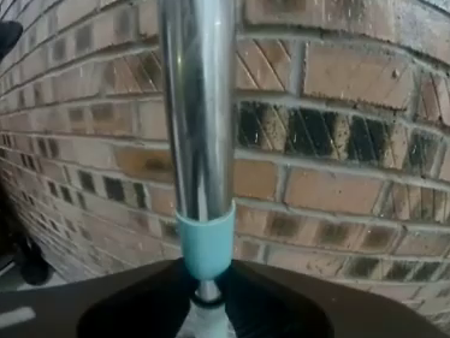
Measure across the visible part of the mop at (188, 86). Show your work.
Physical span ≈ 2.6 cm
Opposite edges: (165, 87), (232, 86)
Span in pixels = √((232 - 165)² + (87 - 86)²) = 67 px
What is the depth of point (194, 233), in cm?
8.0
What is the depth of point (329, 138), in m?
0.162
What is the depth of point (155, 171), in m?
0.250
